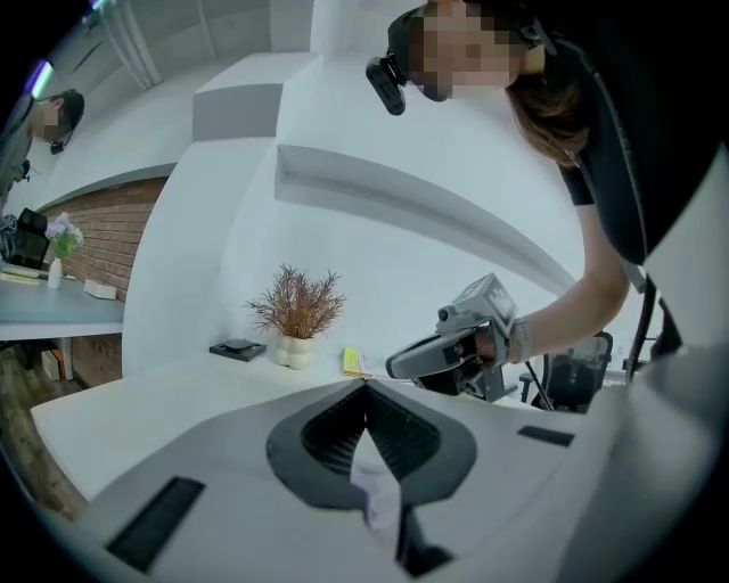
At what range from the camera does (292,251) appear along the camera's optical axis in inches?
24.44

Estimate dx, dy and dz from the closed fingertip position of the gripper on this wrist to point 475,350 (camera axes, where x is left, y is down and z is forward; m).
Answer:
(-0.128, 0.017, 0.073)

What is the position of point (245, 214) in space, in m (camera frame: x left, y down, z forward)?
(0.368, -0.244, 0.445)

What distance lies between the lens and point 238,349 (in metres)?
0.37

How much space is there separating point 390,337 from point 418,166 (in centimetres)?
70.4

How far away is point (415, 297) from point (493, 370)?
53.5 cm

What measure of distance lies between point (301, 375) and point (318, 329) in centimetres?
12.7

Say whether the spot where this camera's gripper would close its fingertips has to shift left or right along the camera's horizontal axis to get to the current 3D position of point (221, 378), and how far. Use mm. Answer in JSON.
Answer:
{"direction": "left", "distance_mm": 277}

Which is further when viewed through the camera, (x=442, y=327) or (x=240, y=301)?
(x=240, y=301)

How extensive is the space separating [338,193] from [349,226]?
16.5 centimetres

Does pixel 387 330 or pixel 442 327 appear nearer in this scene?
pixel 442 327

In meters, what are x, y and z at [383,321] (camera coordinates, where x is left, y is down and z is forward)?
(-0.076, 0.114, 0.668)

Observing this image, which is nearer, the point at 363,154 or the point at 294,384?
the point at 294,384

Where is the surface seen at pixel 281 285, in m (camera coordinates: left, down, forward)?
(0.197, -0.018, 0.389)

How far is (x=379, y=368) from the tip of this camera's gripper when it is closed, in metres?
0.44

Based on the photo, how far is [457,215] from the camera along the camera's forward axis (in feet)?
2.44

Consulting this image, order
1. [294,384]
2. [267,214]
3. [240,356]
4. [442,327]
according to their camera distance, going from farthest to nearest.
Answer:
[267,214]
[240,356]
[294,384]
[442,327]

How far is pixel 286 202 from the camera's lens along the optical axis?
62.9 centimetres

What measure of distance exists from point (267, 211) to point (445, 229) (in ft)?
2.63

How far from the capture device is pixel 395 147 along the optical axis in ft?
1.88

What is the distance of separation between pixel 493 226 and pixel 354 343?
89.3 cm

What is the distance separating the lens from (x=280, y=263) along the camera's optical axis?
60.9cm

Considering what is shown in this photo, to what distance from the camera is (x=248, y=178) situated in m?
0.41

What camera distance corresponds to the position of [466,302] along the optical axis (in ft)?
0.68

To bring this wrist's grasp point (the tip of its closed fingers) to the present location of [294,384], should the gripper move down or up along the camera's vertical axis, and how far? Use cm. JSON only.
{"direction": "down", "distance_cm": 14.2}

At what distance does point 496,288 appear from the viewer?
0.19 metres

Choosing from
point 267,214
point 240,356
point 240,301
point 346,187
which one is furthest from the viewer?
point 346,187
